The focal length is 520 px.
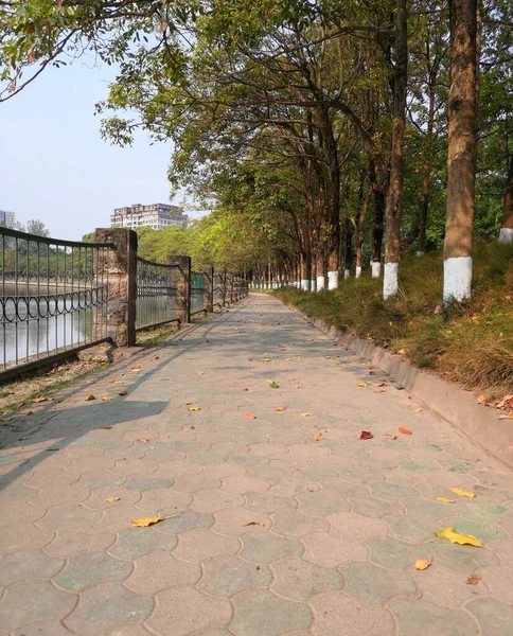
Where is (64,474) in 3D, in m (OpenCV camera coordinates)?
(-1.18, 0.96, 3.21)

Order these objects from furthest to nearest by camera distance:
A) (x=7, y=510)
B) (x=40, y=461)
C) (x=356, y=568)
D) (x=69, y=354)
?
(x=69, y=354), (x=40, y=461), (x=7, y=510), (x=356, y=568)

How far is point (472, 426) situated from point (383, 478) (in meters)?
1.25

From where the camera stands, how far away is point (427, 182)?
65.8 ft

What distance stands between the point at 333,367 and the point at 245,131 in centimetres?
977

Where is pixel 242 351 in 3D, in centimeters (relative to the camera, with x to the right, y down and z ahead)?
(-25, 58, 911)

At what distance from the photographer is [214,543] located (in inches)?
94.3

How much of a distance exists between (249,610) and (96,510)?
1.13 meters

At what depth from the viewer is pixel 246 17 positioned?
872 cm

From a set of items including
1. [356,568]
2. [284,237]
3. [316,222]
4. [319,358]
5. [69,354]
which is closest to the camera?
[356,568]

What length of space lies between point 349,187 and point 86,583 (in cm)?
2605

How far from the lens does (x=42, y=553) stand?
89.7 inches

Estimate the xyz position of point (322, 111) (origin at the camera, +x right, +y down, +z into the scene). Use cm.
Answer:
(206, -641, 1620)

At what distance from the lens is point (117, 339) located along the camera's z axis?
852 cm

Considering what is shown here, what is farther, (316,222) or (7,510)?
(316,222)

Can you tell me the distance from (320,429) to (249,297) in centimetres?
4315

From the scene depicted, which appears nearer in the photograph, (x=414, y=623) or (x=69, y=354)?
(x=414, y=623)

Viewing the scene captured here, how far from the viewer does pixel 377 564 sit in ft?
7.36

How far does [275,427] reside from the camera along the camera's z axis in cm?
434

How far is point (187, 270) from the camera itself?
1339 centimetres

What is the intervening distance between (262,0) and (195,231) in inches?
2337

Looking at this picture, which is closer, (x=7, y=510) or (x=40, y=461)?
(x=7, y=510)

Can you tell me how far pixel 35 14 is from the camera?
5.61 metres
